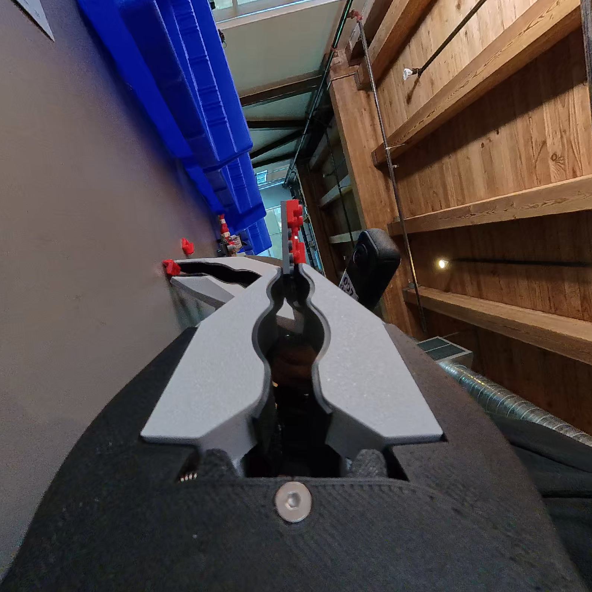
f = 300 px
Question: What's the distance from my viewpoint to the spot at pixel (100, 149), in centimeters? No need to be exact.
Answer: 18 cm

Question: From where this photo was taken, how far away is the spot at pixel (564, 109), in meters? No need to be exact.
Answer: 2.37 m

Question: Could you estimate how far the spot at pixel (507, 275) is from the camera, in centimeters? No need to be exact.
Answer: 341 cm

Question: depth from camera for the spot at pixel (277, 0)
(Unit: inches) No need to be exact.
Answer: 143 in

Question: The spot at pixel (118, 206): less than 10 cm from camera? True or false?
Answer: false

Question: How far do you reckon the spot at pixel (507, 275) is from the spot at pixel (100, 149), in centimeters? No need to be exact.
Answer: 407 cm

